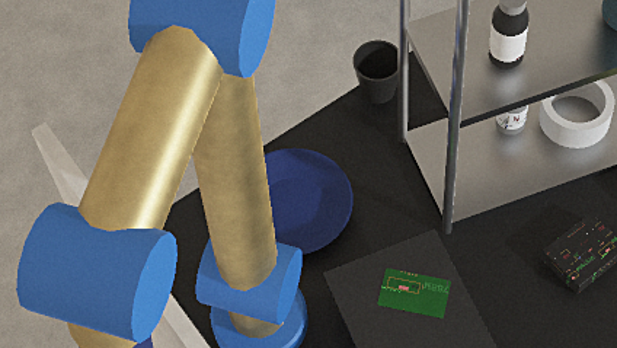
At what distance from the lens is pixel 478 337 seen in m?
1.60

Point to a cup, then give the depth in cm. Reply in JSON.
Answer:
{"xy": [377, 70], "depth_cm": 187.4}

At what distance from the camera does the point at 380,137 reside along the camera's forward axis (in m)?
1.83

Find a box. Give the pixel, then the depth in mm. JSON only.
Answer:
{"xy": [584, 252], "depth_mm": 1694}

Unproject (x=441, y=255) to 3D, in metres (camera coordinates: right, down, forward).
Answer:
(0.174, 0.107, 1.665)

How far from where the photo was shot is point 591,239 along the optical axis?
1703 mm

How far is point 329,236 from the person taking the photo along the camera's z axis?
5.695 ft

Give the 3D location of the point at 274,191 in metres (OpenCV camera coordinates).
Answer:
(-0.049, 0.025, 1.795)

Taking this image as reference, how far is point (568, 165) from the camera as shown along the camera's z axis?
69.85 inches

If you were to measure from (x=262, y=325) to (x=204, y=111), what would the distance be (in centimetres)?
56.1

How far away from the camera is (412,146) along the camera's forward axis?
180.5 cm

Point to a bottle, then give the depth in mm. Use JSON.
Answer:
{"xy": [508, 29], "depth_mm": 1481}

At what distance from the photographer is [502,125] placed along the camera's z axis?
1792 mm

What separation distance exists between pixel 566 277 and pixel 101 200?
2.665 ft

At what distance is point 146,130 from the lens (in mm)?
1083

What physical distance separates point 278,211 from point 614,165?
0.47m
